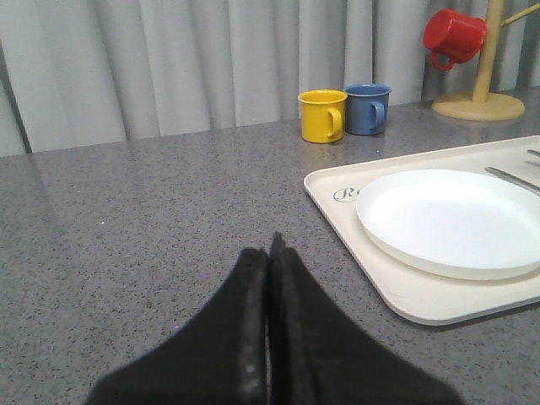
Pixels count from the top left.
Operator: What's the distance from my viewpoint to the spot at (x=12, y=147)?
(a) 27.4 inches
(b) 17.3 inches
(c) 10.9 inches
Robot: a
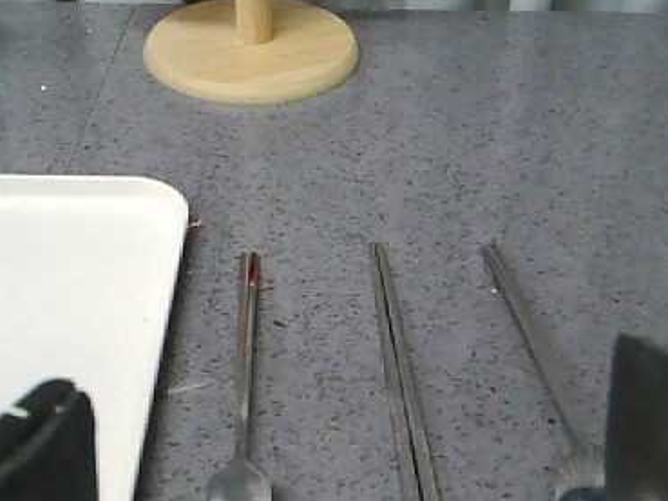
Operator: What's the distance from my viewpoint to the spot at (x=229, y=335)?
(a) 15.9 inches
(b) 9.6 inches
Robot: a
